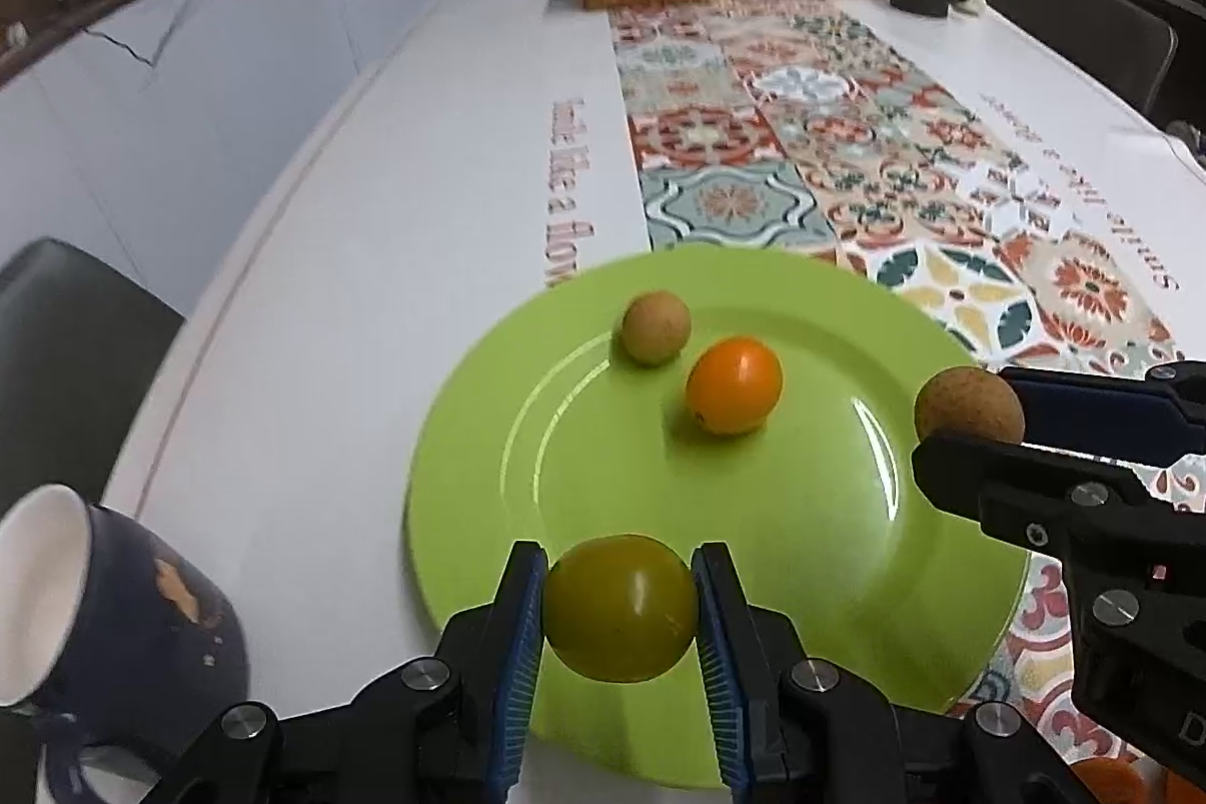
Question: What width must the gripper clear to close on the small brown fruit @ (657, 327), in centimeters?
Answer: approx. 2.7 cm

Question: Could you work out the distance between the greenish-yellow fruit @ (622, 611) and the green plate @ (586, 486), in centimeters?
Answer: approx. 11.6 cm

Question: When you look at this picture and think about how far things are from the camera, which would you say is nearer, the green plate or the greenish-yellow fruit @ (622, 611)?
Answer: the greenish-yellow fruit

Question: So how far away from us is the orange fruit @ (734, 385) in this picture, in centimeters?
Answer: approx. 20.8 cm

